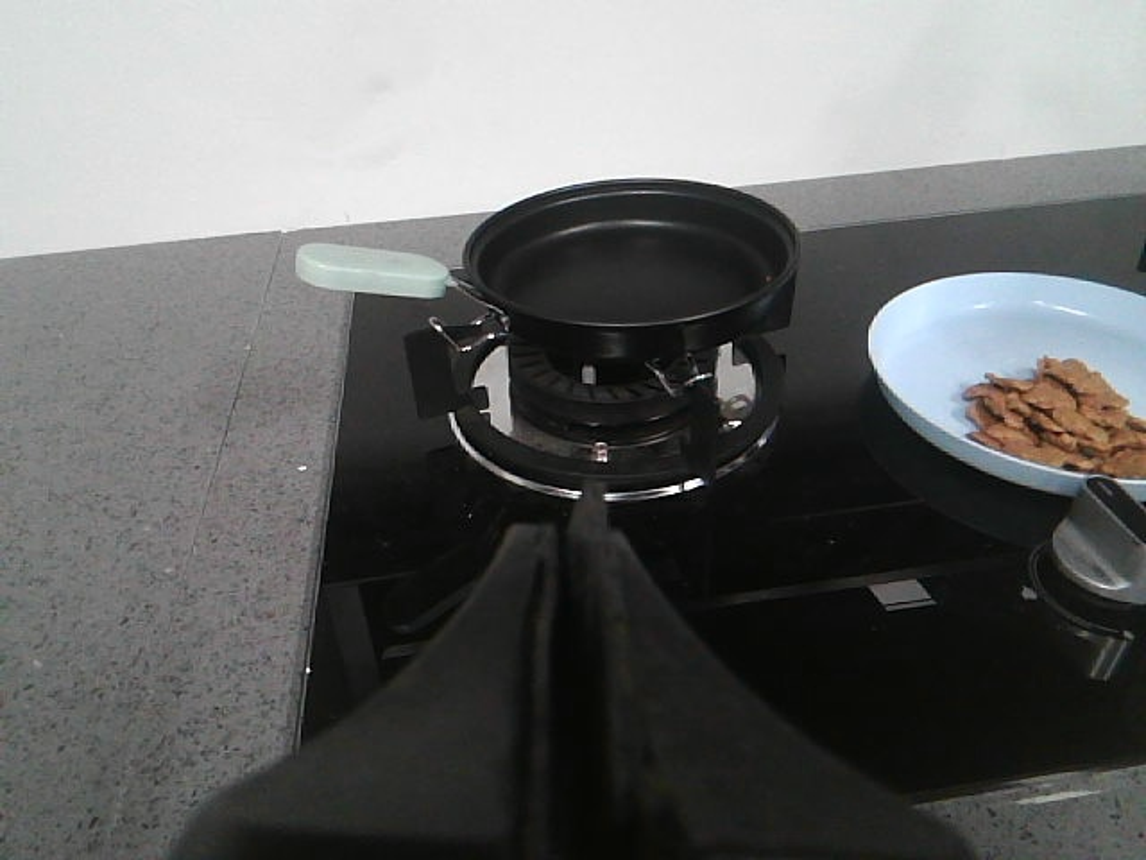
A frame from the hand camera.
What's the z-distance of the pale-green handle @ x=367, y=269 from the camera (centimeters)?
About 37.1 centimeters.
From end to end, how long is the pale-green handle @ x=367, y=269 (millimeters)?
About 65 millimeters.
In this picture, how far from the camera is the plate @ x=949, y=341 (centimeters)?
About 49.5 centimeters.
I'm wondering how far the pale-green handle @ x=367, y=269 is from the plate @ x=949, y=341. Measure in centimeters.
About 32.3 centimeters.
